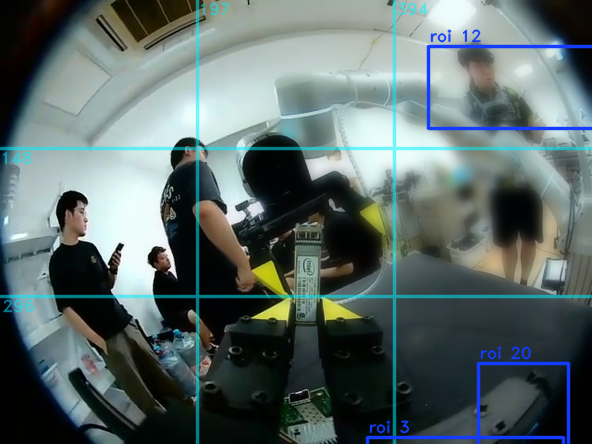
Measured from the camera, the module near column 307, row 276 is 99 millimeters away.
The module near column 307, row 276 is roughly 14 millimeters across.
